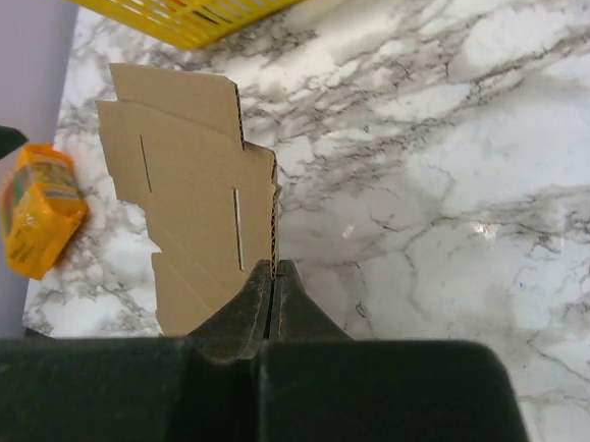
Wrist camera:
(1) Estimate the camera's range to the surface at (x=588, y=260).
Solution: 0.238 m
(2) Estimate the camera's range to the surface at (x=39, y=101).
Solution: 0.709 m
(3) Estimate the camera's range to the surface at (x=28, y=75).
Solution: 0.694 m
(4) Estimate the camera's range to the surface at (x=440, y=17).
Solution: 0.316 m
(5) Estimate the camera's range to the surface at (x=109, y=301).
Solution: 0.524 m
